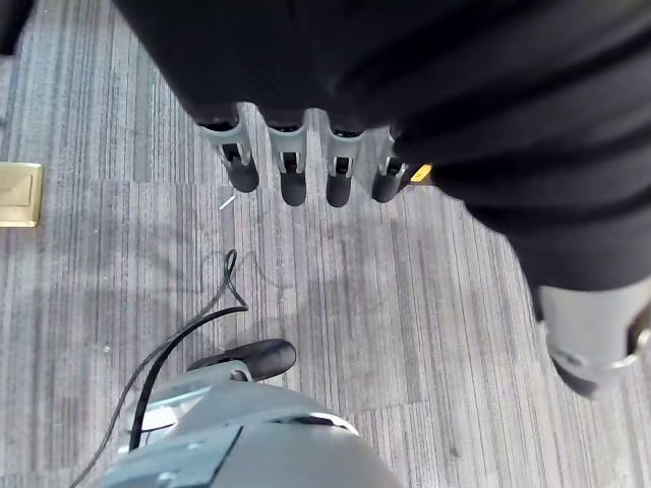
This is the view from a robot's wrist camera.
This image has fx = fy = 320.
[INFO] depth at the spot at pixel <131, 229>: 0.552m
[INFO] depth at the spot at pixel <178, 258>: 0.566m
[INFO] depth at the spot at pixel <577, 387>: 0.106m
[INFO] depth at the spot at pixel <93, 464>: 0.502m
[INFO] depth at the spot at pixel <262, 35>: 0.058m
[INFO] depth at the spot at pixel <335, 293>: 0.641m
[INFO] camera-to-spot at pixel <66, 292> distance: 0.526m
